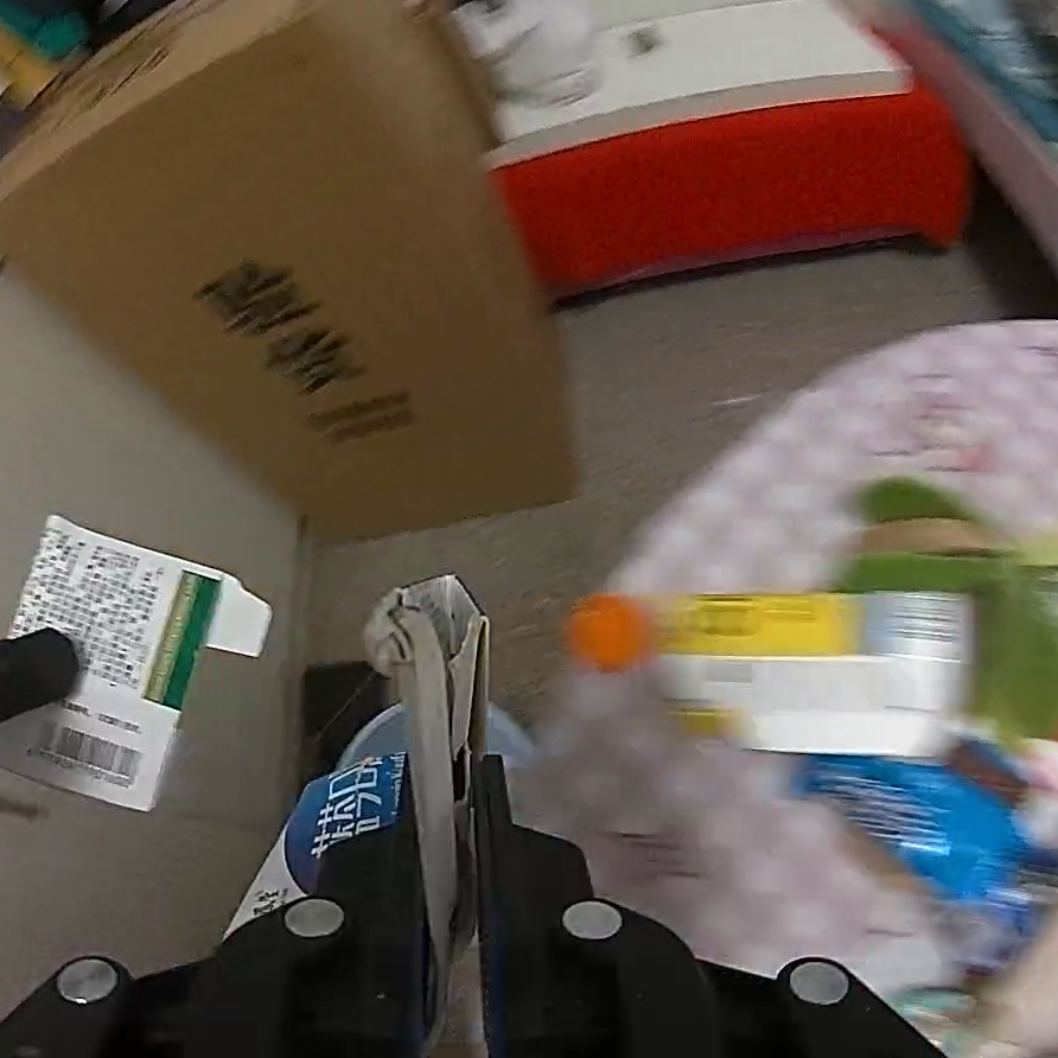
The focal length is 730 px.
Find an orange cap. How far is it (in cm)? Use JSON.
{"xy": [610, 631], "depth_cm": 28.3}
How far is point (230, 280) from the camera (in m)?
0.682
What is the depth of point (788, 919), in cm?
22.4
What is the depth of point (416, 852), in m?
0.097
